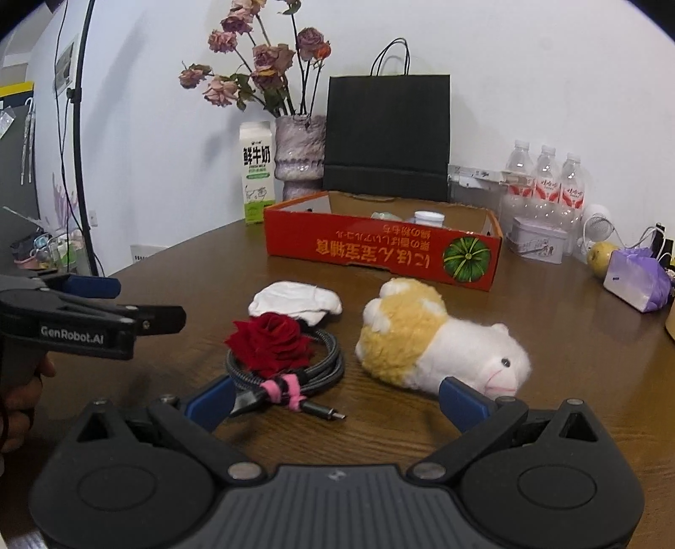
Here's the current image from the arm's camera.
Measured from the camera, point column 309, row 253 is 17.2 inches away.
The z-distance from the camera to point column 143, row 251 is 44.0 inches.
Point column 582, row 184 sits 18.6 inches from the camera.
